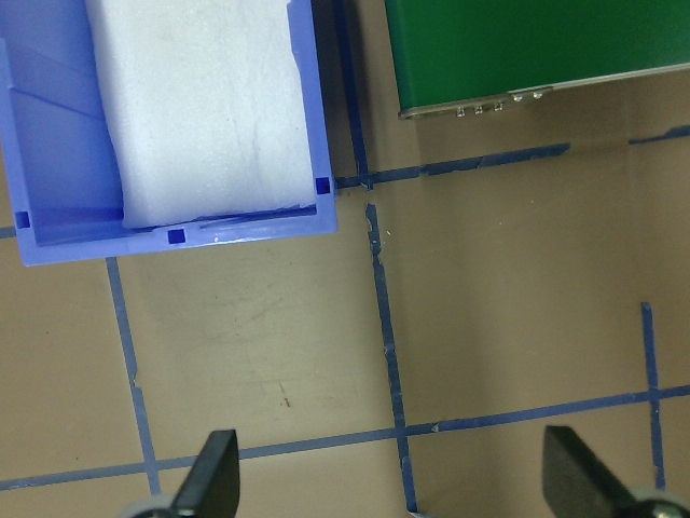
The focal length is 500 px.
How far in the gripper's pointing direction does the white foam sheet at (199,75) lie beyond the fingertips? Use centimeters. Estimated 26.6 cm.
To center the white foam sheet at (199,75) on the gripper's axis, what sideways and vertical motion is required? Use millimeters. The gripper should go 135 mm left and 179 mm up.
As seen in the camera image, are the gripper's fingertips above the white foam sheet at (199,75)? No.
